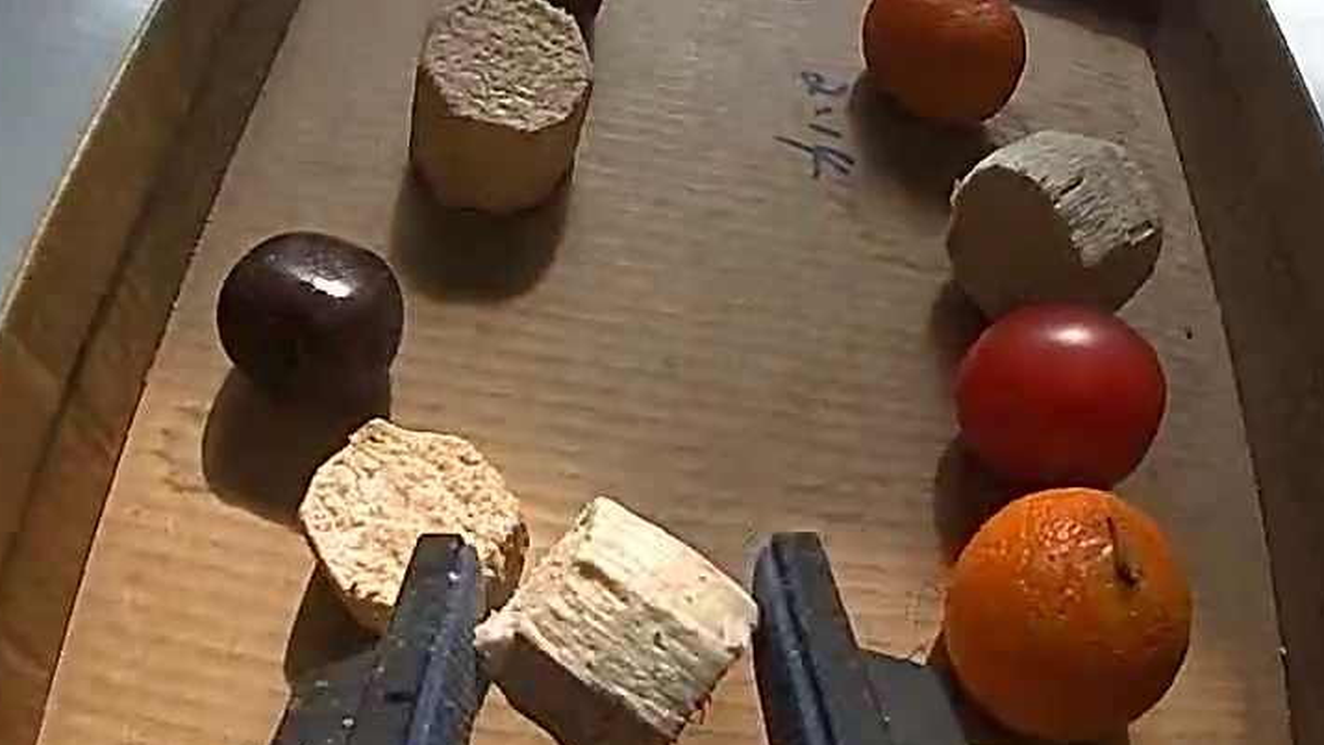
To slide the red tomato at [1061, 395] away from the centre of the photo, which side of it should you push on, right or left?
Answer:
left
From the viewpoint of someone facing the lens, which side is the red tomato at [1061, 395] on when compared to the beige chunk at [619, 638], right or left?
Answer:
left
